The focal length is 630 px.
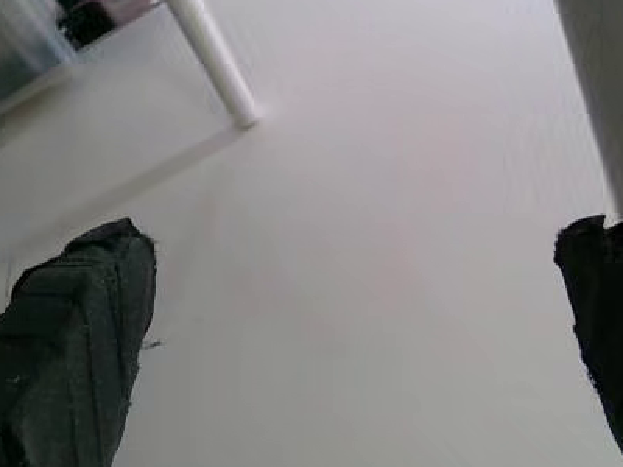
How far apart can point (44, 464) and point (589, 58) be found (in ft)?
0.30

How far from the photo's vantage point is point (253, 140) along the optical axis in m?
0.59

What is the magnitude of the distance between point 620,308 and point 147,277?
70mm

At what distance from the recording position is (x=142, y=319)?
0.326ft

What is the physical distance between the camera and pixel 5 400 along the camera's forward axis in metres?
0.06

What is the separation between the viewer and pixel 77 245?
0.315ft

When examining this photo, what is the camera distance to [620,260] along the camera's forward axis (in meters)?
0.09

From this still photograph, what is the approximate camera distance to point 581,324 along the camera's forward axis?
9.8cm

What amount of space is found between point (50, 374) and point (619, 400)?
0.237 feet

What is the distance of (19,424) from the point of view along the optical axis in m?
0.06

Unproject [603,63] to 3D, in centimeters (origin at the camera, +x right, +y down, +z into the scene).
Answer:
(4.4, -2.6, 9.5)

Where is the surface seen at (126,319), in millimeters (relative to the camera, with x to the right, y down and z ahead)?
(-26, 12, 92)

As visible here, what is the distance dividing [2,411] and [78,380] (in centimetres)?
1.4

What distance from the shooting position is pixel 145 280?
101 millimetres

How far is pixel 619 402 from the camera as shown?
8.8 centimetres

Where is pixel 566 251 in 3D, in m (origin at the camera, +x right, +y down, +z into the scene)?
(0.040, 0.003, 0.101)
